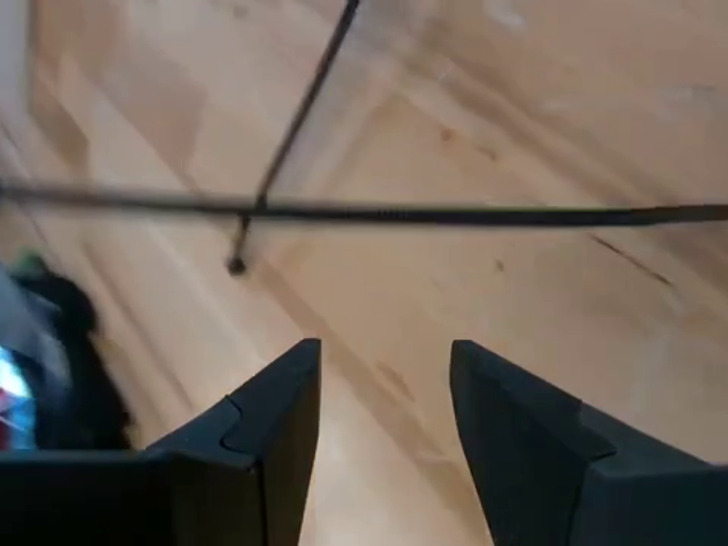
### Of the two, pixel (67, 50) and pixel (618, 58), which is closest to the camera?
pixel (618, 58)

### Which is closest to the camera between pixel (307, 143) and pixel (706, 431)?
pixel (706, 431)

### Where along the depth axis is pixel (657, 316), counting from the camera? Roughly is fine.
119mm

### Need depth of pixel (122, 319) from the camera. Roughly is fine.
328mm

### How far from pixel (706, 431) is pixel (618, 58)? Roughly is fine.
89mm

